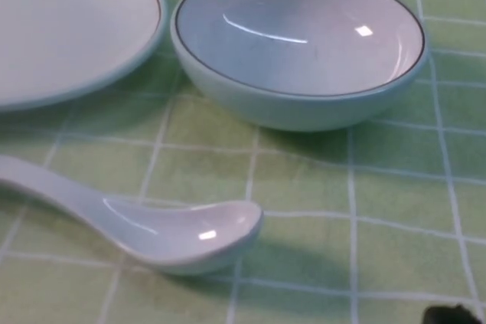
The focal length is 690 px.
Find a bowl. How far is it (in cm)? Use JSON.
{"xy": [299, 44], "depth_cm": 40.3}
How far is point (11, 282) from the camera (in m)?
0.273
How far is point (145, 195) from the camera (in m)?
0.315
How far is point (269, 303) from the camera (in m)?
0.274
